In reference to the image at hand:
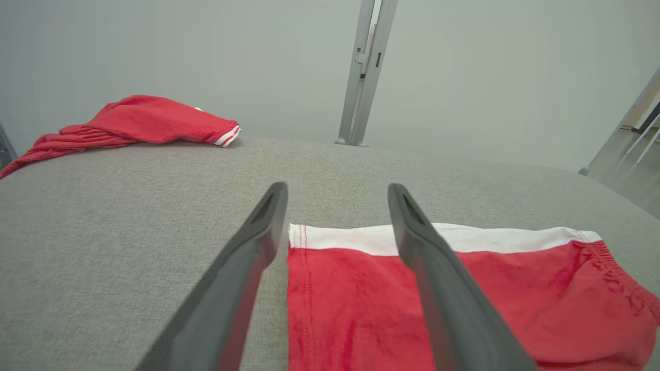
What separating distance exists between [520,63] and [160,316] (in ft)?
3.14

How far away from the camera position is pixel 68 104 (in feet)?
2.12

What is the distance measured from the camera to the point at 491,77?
2.364 ft

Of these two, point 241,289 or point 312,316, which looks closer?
point 241,289

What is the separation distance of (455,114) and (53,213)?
34.75 inches

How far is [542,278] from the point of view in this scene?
225mm

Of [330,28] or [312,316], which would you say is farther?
[330,28]

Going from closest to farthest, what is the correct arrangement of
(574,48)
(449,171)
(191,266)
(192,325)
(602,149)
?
(192,325)
(191,266)
(449,171)
(574,48)
(602,149)

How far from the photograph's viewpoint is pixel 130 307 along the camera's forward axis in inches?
7.05

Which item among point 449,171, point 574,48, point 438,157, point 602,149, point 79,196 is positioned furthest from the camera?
point 602,149

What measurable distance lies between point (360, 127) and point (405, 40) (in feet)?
0.85

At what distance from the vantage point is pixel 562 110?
809mm

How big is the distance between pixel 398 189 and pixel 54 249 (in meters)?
0.29

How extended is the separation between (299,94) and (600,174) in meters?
1.28

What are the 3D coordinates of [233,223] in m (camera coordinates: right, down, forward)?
(-0.098, 0.048, 0.257)

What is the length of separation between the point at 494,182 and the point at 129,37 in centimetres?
84.9

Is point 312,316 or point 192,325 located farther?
point 312,316

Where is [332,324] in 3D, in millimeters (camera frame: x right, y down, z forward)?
(2, 106, 178)

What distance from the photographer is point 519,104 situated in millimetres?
780

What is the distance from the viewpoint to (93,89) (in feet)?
2.09

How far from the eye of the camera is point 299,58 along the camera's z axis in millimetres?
656

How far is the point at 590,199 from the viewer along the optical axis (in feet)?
1.45

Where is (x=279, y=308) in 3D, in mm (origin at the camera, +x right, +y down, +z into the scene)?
(-39, 103, 195)
